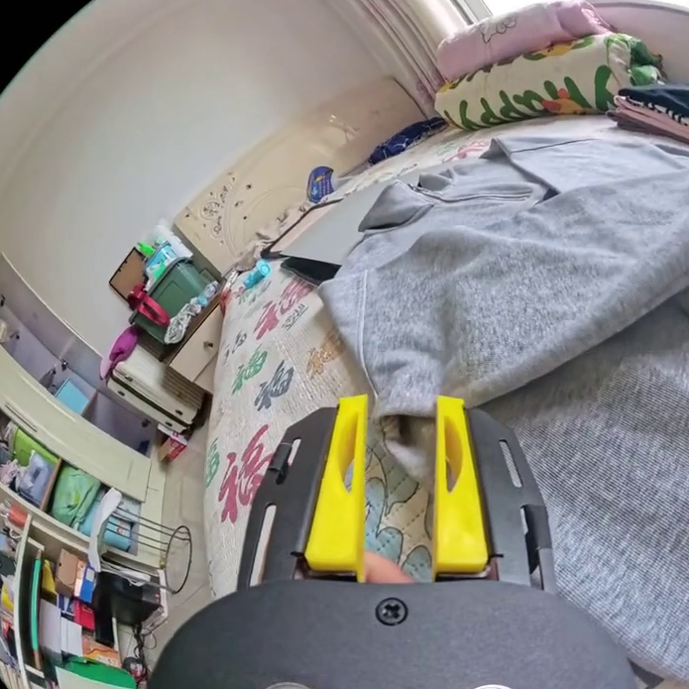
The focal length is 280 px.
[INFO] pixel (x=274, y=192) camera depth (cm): 294
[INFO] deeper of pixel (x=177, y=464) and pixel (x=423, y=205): pixel (x=177, y=464)
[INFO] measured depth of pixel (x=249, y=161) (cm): 278
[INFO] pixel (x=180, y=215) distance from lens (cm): 275
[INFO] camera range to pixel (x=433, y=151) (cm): 162
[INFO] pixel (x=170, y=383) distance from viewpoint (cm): 276
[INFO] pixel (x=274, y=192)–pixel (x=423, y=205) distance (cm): 274
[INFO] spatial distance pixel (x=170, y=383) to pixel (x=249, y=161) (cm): 253
